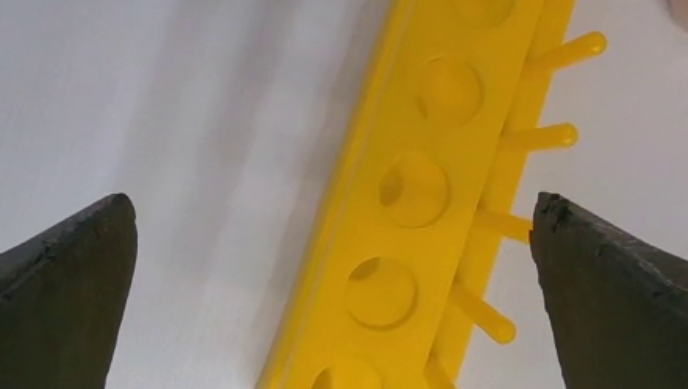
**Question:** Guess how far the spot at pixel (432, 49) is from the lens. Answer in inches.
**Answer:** 7.9 in

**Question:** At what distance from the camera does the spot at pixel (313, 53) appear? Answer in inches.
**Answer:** 11.3 in

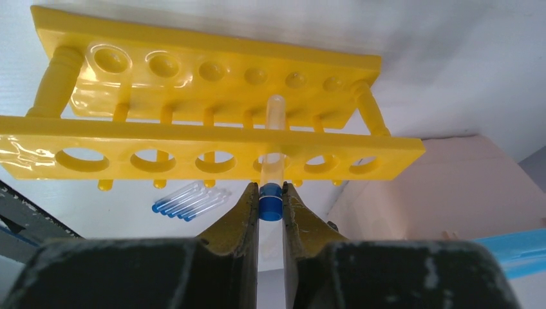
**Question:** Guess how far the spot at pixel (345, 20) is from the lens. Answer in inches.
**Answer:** 7.6 in

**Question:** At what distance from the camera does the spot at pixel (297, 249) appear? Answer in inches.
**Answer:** 2.5 in

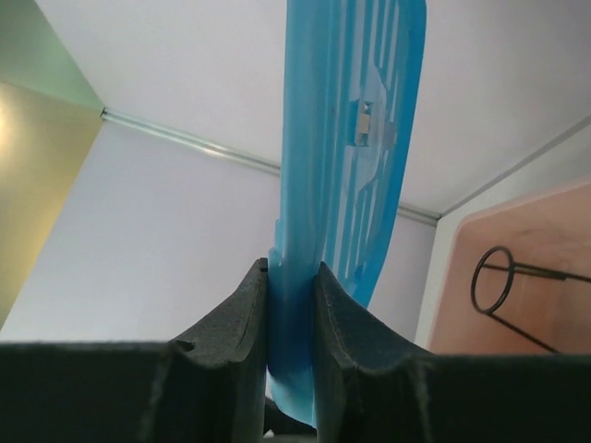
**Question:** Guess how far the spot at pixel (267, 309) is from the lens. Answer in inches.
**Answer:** 4.5 in

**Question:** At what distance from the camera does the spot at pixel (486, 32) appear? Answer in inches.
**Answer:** 20.1 in

